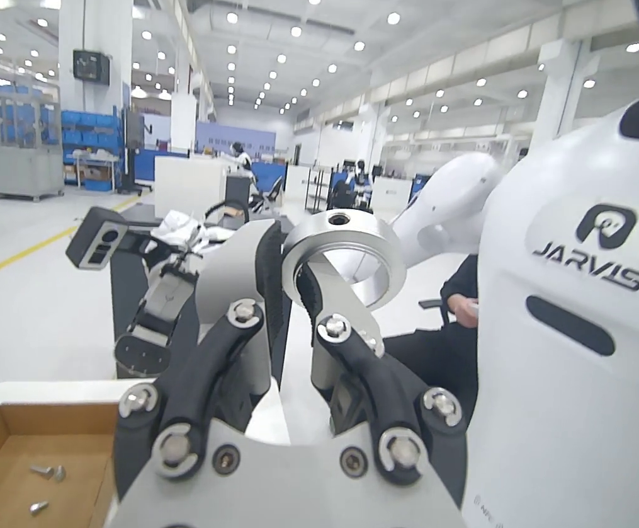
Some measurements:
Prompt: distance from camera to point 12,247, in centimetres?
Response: ~271.9 cm.

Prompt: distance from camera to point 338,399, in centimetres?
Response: ~9.0 cm.

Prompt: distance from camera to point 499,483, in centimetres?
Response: ~31.2 cm.

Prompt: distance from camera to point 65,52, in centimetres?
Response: ~404.5 cm.

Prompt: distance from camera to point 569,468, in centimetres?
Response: ~25.0 cm.

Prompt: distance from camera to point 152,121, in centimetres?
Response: ~629.8 cm.

